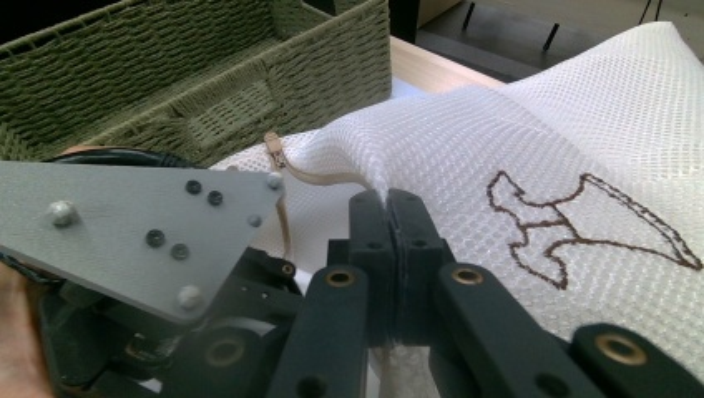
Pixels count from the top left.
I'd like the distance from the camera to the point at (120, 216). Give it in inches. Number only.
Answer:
4.1
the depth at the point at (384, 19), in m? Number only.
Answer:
0.375
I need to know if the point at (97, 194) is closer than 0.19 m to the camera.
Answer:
yes
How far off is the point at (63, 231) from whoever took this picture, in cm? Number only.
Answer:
9.6
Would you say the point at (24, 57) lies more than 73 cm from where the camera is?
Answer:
no
